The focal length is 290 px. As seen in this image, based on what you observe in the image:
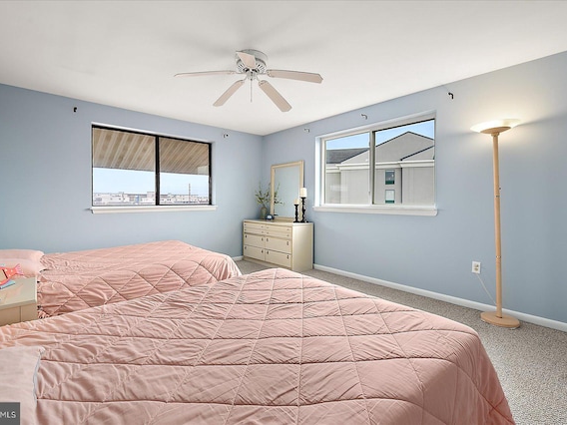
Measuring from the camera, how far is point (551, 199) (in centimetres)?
268

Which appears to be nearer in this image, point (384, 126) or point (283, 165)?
point (384, 126)

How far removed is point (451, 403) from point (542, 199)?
8.59 ft

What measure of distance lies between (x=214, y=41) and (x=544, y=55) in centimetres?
292

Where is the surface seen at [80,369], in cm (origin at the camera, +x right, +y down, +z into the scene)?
(-69, 53, 93)

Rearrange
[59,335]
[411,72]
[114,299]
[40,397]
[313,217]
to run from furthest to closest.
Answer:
[313,217], [411,72], [114,299], [59,335], [40,397]

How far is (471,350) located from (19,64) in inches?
162

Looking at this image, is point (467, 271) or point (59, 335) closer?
point (59, 335)

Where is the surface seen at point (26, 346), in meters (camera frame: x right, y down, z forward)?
(-0.92, 0.48, 0.97)

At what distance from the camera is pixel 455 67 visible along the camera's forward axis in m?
2.86

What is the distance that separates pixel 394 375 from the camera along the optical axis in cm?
93

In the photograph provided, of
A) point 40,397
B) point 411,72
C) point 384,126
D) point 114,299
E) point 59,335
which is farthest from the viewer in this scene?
point 384,126

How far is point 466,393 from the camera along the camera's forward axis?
42.1 inches

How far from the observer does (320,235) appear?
15.3ft

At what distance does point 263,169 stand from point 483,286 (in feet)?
12.9

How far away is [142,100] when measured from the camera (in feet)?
11.8

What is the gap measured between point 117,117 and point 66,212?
1.46m

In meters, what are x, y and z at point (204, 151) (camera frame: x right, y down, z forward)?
(-1.42, -1.09, 5.02)

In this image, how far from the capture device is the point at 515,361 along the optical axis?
6.95 feet

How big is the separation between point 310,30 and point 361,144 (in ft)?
7.56

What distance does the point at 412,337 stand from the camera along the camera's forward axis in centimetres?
119

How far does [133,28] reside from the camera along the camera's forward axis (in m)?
2.13

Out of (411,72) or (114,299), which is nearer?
(114,299)
